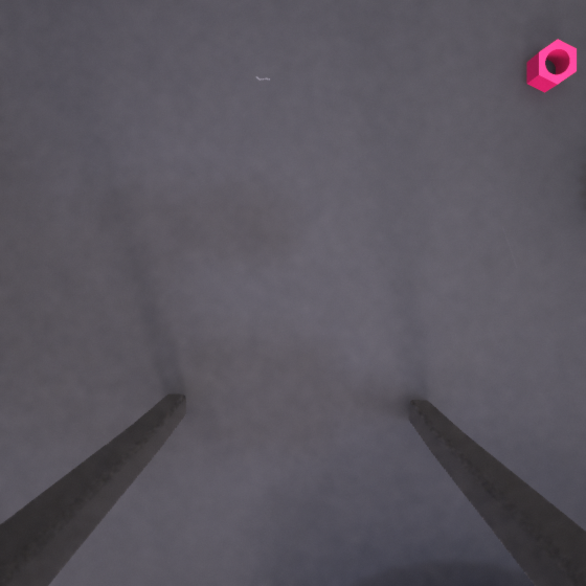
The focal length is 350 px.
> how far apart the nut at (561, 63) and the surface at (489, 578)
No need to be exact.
21 centimetres.
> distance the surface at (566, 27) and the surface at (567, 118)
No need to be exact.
3 centimetres.
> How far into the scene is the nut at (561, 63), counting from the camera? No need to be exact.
13 centimetres.
